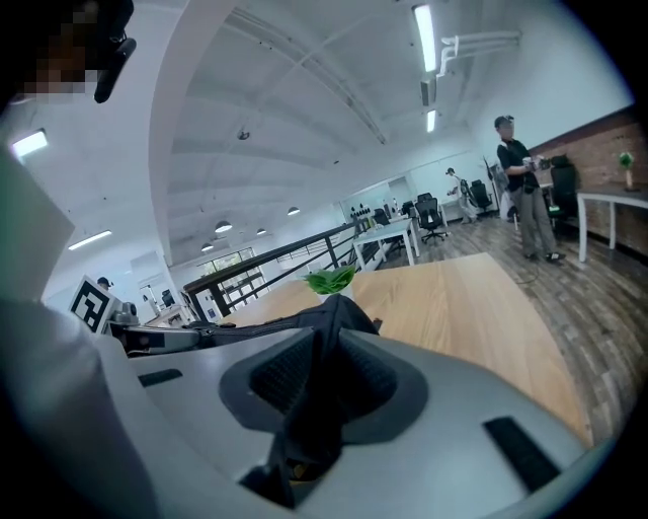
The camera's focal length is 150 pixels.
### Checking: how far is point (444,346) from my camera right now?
The camera is 21.0cm from point (444,346).

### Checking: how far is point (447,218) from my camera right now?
The camera is 414.6cm from point (447,218).

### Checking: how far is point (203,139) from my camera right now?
The camera is 212.4cm from point (203,139).

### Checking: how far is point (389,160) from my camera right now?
The camera is 469.4cm from point (389,160).

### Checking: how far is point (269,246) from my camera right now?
The camera is 646.3cm from point (269,246).

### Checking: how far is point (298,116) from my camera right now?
The camera is 260.9cm from point (298,116).

